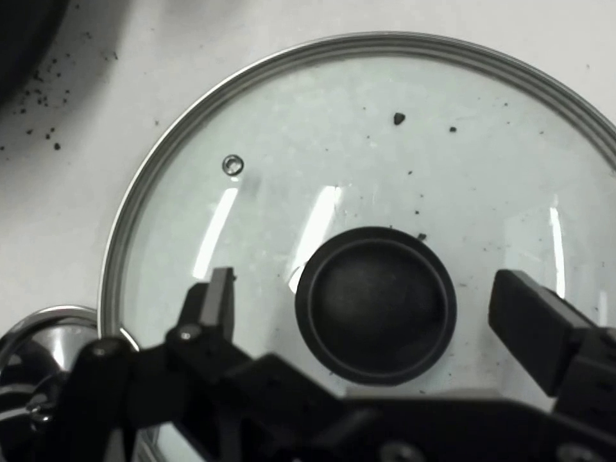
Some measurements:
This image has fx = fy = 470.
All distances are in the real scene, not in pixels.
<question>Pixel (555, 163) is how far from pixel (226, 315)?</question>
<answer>The distance is about 163 millimeters.</answer>
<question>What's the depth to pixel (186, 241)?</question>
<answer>227 millimeters or so.</answer>
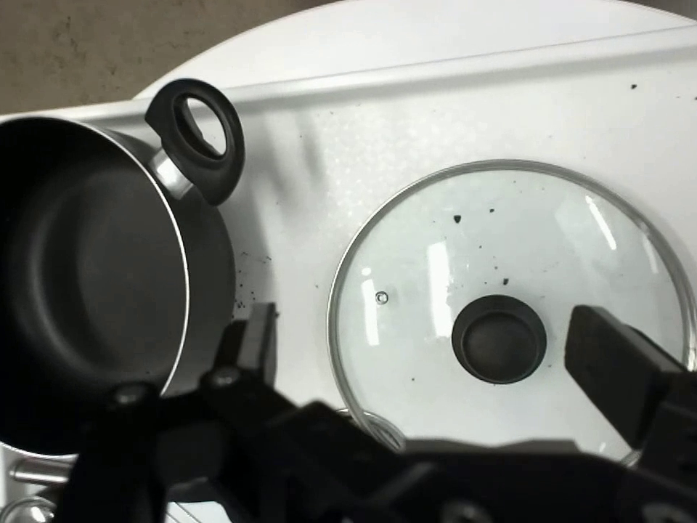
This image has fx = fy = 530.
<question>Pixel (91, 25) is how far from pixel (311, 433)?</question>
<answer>The distance is about 1461 millimeters.</answer>
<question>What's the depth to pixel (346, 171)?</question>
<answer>415 millimeters or so.</answer>
